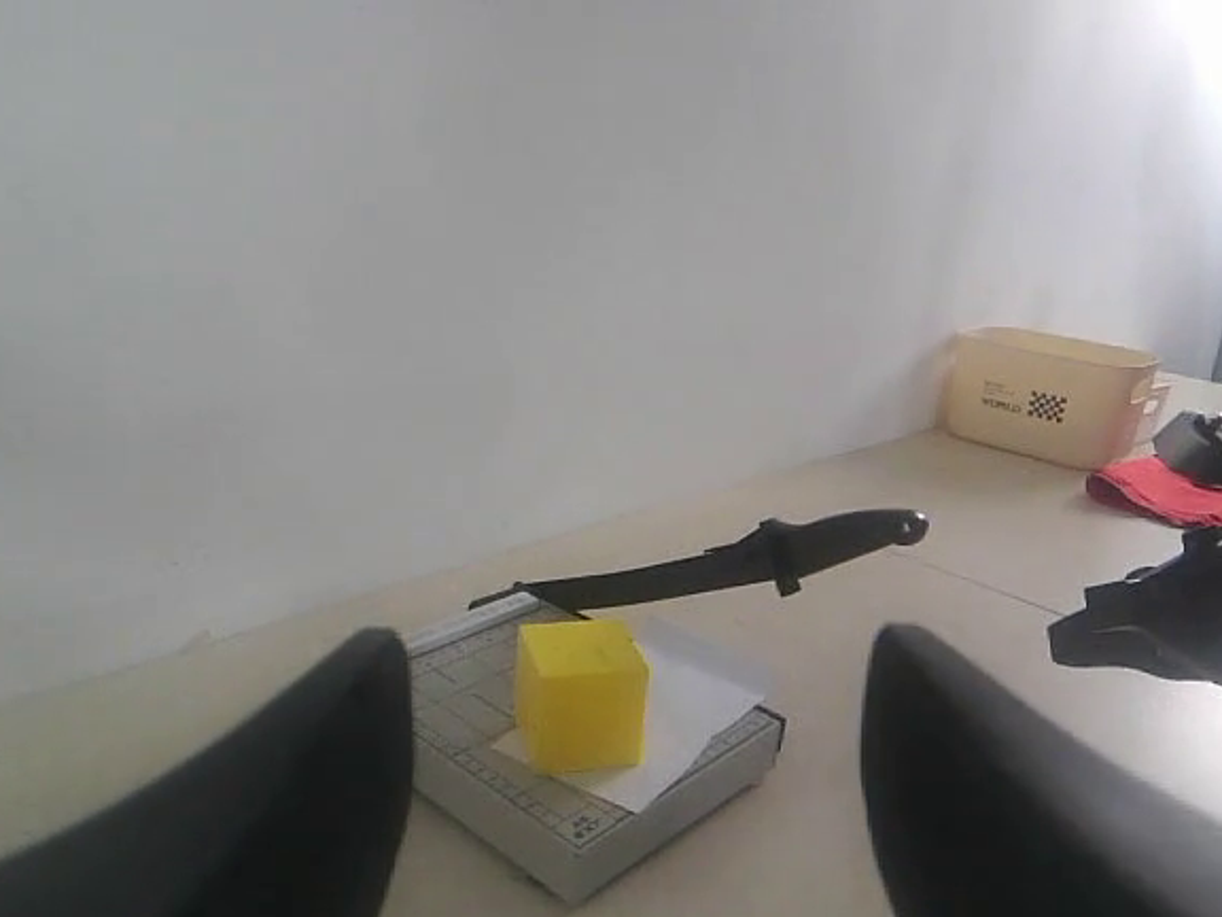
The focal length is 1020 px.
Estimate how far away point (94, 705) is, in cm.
64.7
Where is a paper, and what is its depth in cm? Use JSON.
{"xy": [703, 688], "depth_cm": 65.8}
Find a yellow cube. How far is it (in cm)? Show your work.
Pixel: (580, 690)
Edges: (582, 620), (582, 769)
Apparent span = 769 - 620 = 149 px
Actual span: about 8.3 cm
Depth = focal length * actual span / apparent span = 1020 * 8.3 / 149 = 56.8 cm
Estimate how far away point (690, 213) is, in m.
0.965
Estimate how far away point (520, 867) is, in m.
0.540
